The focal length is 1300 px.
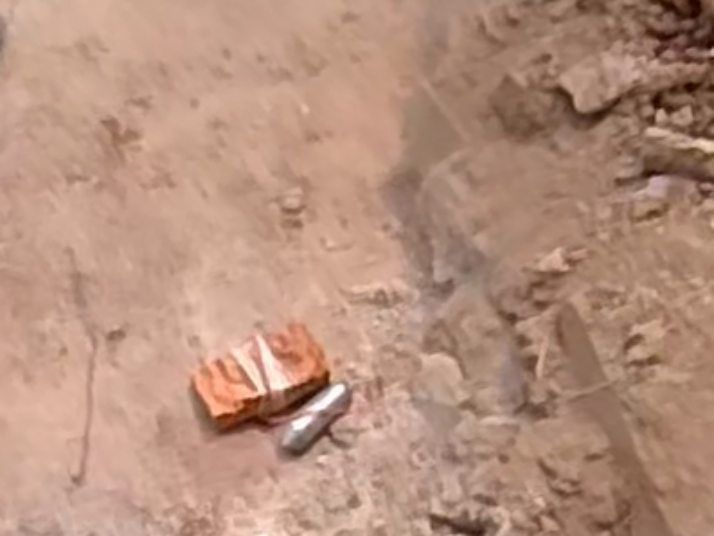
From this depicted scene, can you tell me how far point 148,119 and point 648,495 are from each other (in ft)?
2.129

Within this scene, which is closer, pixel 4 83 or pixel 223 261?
pixel 223 261

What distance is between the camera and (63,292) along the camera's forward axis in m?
1.117

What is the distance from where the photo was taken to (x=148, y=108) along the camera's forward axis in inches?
50.95

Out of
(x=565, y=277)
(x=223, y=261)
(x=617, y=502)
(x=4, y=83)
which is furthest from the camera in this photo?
(x=4, y=83)

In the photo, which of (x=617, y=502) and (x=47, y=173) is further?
(x=47, y=173)

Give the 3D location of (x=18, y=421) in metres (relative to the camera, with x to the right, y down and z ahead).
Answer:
(-0.270, 0.123, 1.029)

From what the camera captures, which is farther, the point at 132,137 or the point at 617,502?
the point at 132,137

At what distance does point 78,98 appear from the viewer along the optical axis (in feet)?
4.224

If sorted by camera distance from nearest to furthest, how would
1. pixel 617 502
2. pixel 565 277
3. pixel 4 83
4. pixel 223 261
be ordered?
1. pixel 617 502
2. pixel 565 277
3. pixel 223 261
4. pixel 4 83

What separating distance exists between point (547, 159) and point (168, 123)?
16.09 inches

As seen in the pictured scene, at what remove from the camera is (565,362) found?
95.0cm

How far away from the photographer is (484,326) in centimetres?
103.1

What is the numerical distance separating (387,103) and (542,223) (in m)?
0.360

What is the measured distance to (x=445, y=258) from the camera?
44.04 inches

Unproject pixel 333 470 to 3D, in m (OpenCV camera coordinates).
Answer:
(-0.019, 0.160, 1.035)

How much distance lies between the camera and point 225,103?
1.319 metres

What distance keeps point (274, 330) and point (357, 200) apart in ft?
0.671

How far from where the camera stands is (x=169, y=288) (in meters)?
1.135

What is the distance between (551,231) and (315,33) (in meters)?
0.500

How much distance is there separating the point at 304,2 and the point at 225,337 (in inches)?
20.09

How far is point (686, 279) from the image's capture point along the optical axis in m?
0.942

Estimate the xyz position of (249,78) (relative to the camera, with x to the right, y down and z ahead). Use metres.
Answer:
(-0.113, -0.198, 1.348)
